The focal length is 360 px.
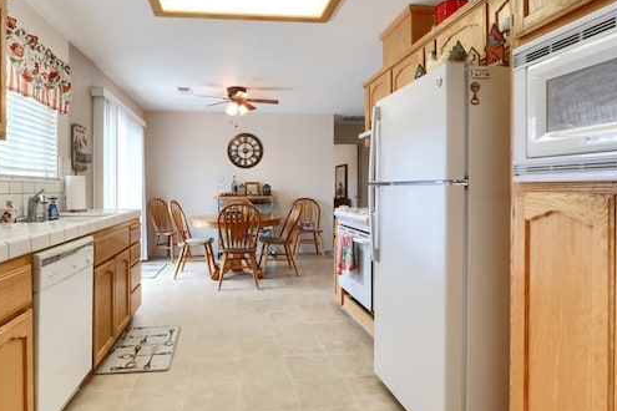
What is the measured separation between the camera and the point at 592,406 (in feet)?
3.05

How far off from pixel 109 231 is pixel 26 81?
41.2 inches

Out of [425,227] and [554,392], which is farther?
[425,227]

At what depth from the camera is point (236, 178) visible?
5709mm

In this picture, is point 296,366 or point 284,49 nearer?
point 296,366

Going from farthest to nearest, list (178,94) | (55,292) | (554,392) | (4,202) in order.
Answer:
(178,94) → (4,202) → (55,292) → (554,392)

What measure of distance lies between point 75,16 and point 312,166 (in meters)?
4.04

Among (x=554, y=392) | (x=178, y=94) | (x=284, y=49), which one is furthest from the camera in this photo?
(x=178, y=94)

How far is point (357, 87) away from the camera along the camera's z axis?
4424mm

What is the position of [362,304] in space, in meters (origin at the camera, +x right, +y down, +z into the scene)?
(0.38, 0.71, 2.66)

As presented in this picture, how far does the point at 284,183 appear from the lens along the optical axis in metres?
5.88

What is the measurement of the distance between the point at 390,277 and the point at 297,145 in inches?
172

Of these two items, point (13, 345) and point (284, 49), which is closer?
point (13, 345)

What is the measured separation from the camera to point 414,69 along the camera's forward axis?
2302mm

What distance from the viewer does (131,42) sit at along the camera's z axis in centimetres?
283

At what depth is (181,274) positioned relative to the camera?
14.6 ft

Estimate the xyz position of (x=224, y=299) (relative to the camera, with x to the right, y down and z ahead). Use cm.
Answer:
(-82, 91, 350)

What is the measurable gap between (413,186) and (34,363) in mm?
1671

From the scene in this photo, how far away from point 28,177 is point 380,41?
2788 millimetres

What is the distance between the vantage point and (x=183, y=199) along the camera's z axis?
5.59m

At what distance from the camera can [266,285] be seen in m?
4.04

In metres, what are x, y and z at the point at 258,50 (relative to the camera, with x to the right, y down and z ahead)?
(-0.44, -1.37, 3.09)

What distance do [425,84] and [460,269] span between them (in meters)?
0.74
